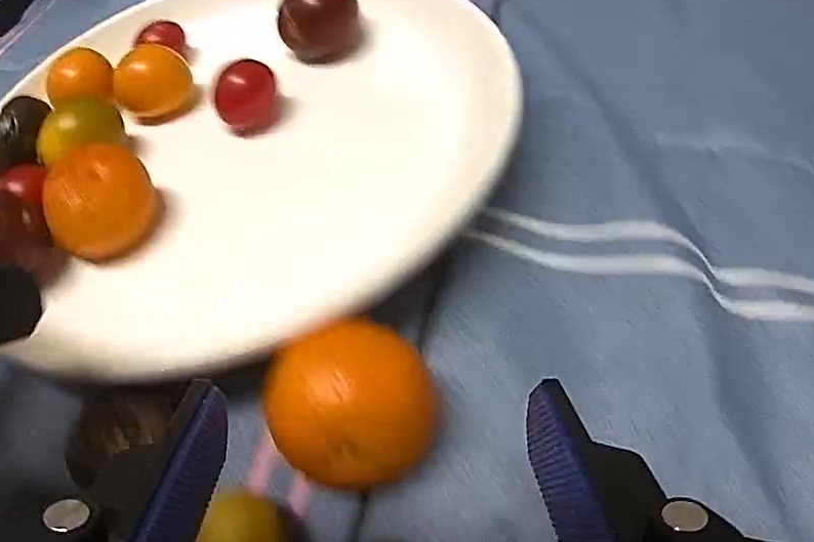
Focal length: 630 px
[request] Relative to the blue cloth located at (799, 225), is the camera's pointing error a rightward one?
[1] no
[2] yes
[reply] [1] no
[request] If the lens is focused on the dark red fruit located at (247, 91), should I tell the photographer to turn the focus farther or nearer to sharpen the orange fruit located at (350, 402)?
[1] nearer
[2] farther
[reply] [1] nearer
